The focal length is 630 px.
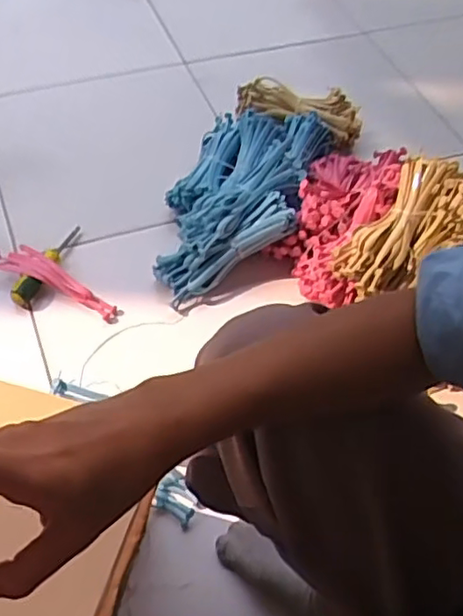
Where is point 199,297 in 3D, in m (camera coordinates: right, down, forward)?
(-0.044, -0.014, 0.872)

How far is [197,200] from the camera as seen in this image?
35.77 inches

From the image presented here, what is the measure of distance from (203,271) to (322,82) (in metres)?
0.68

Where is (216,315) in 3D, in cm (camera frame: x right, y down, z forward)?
(-2.1, 1.1, 87.9)

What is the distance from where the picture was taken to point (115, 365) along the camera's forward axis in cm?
81.8

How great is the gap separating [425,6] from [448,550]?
1199 mm

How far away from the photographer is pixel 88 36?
117.8cm

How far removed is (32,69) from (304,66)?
52.1cm

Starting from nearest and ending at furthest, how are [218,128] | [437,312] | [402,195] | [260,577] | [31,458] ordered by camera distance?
[31,458]
[437,312]
[260,577]
[402,195]
[218,128]

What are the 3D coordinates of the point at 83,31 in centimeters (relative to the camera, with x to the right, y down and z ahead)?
(-27.1, -50.4, 118.4)

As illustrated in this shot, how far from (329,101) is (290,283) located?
1.110 ft

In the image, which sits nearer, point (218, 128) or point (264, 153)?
point (264, 153)

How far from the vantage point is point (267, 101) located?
1066 millimetres

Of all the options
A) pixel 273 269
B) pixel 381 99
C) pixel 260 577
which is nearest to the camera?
pixel 260 577

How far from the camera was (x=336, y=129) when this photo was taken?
1.03 m

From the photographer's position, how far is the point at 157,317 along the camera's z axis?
33.65 inches

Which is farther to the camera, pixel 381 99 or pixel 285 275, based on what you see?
pixel 381 99

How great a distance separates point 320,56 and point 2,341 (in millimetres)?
840

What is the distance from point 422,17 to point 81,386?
1.02m

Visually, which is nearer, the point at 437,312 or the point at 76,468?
the point at 76,468

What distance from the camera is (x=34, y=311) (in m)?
0.84

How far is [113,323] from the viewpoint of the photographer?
845 mm

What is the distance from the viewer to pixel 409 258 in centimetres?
76.7
